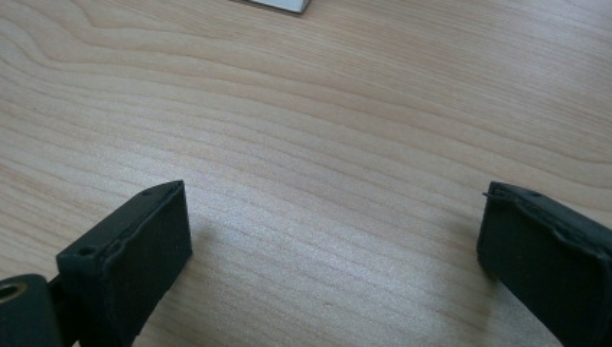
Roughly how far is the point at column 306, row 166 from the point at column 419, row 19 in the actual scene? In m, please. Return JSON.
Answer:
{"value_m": 0.092}
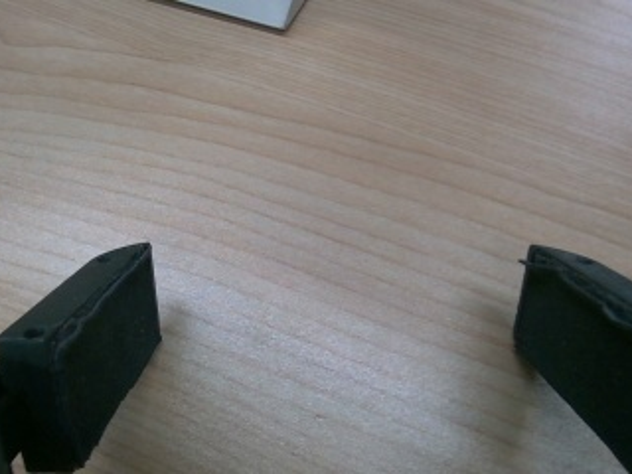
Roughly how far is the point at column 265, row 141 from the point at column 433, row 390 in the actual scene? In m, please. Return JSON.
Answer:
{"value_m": 0.081}
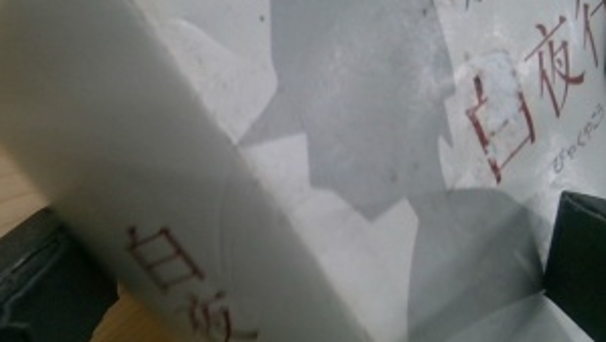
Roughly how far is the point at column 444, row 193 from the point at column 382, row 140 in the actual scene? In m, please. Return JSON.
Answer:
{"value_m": 0.016}
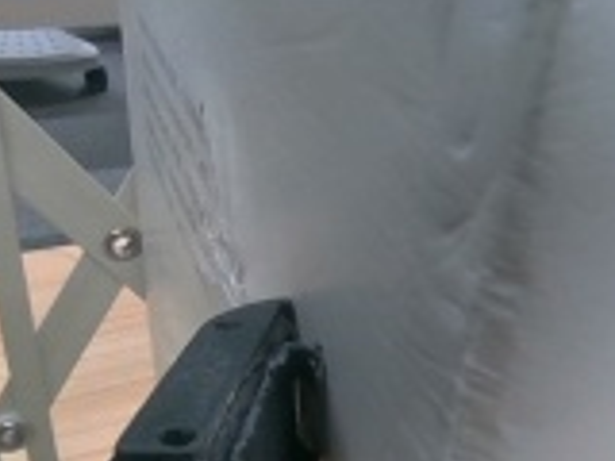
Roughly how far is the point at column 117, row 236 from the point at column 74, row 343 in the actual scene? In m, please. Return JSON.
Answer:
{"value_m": 0.034}
